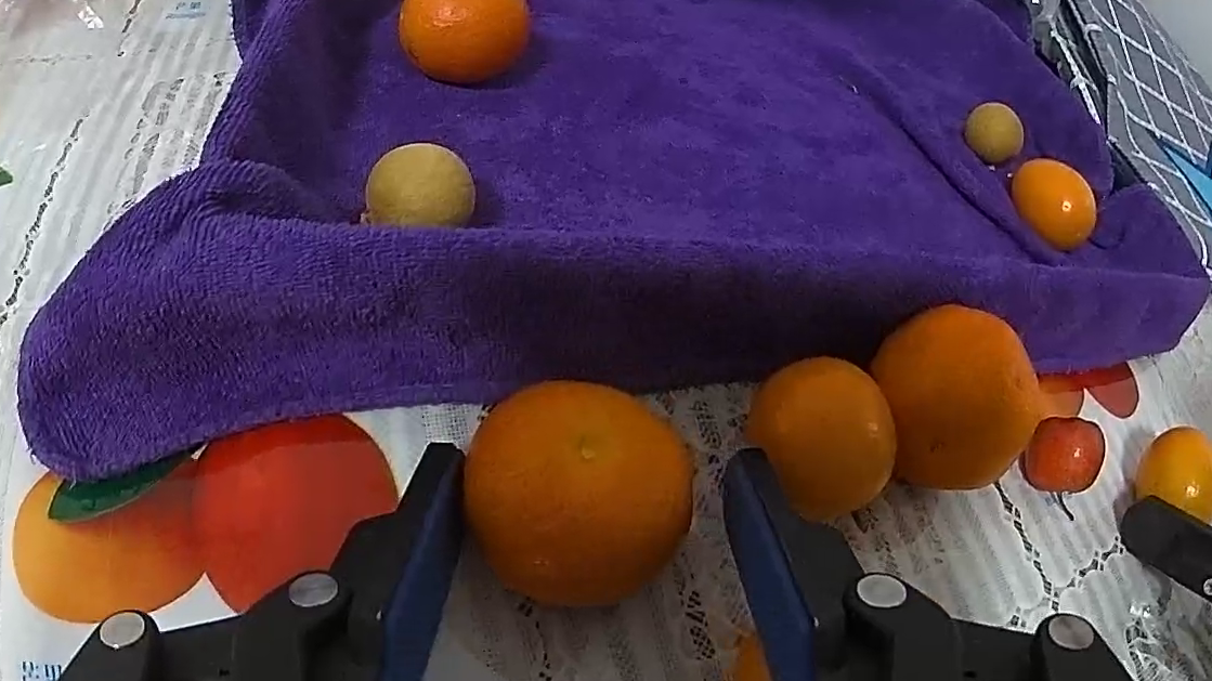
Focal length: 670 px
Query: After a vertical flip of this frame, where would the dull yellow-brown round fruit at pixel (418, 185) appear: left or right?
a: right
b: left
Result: b
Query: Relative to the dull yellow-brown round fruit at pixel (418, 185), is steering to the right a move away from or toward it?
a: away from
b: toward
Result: a
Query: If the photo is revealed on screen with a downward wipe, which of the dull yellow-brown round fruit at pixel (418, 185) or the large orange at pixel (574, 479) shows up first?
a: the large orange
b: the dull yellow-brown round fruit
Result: b
